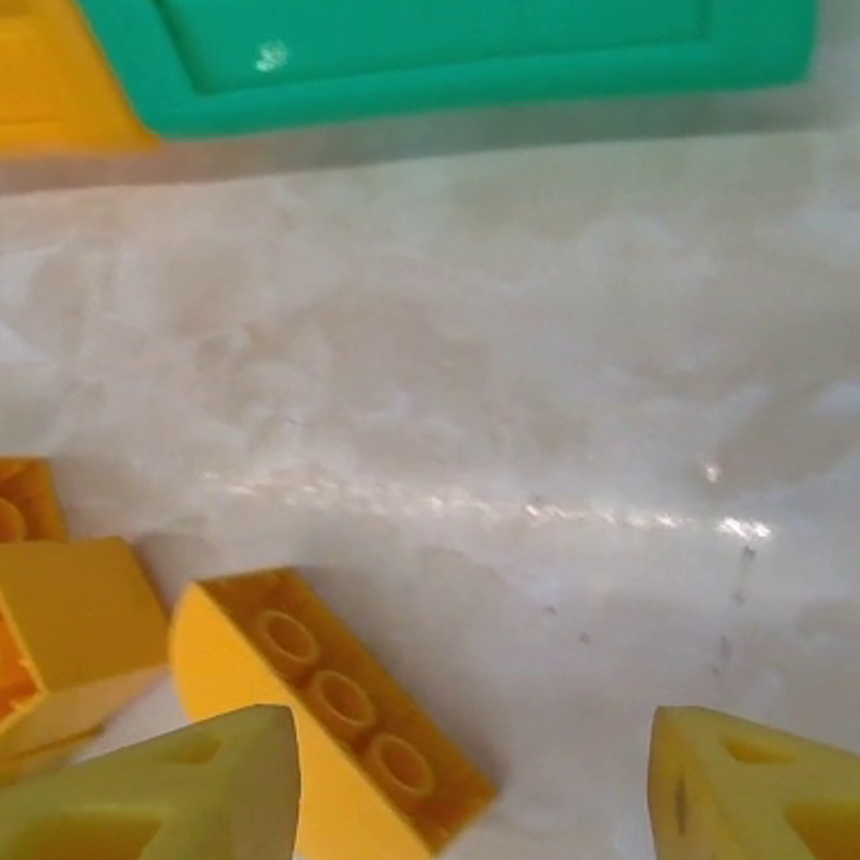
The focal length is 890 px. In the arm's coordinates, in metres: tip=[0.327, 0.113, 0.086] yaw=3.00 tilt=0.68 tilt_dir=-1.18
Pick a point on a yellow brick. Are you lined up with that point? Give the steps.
Yellow brick: pixel (390, 788)
Spot straight below the gripper: (627, 653)
Gap right in the image ≈ -0.036 m
Gap up in the image ≈ -0.021 m
Image right, in the arm's axes = (cos(yaw), sin(yaw)) = (cos(3.00), sin(3.00)) = (-0.990, 0.141)
Image up, in the arm's axes = (-sin(yaw), cos(yaw)) = (-0.141, -0.990)
Move = gap right · image right + gap up · image up = -0.036 · (-0.990, 0.141) + (-0.021) · (-0.141, -0.990) = (0.039, 0.016) m
Goal = tip + move = (0.327, 0.113) + (0.039, 0.016) = (0.366, 0.129) m
Length of the move = √(0.039² + 0.016²) = 0.042 m
Lined up (within 0.02 m)? 0.042 ≥ 0.02, so no
